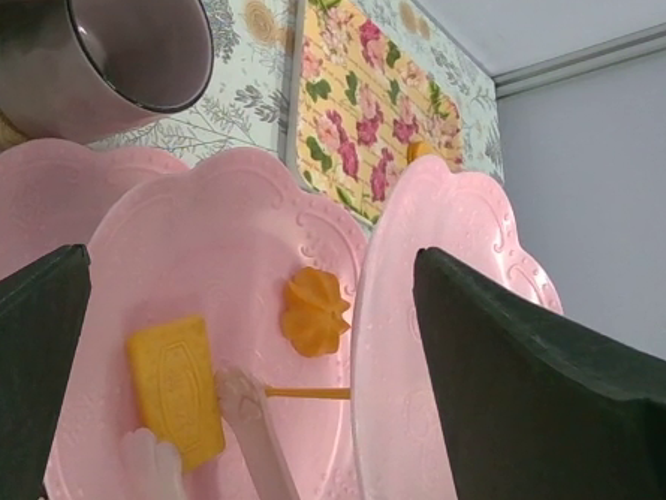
Q1. Hey, is the flower-shaped orange sweet at (x=313, y=327) more than 20 centimetres away from the gripper's fingertips if you measure in a straight line?
A1. no

Q2. The location of the mauve mug at (x=124, y=62): how do I move the flower-shaped orange sweet at (x=313, y=327) there, using the camera's left/right, up/down and forward/back? (Unit: cm) Positive means left and down and forward.
A2. 10.2, -13.5, 6.9

Q3. Tell me: does a rightward step of the gripper take it away from the orange block sweet at (x=168, y=349)?
A3. yes

Q4. Toward the mauve mug in the image: is the orange block sweet at (x=168, y=349) moved up or down?
A4. up

Q5. The orange block sweet at (x=168, y=349) stays put; to reach it, must the mauve mug move farther from the camera or closer to it?
A5. closer

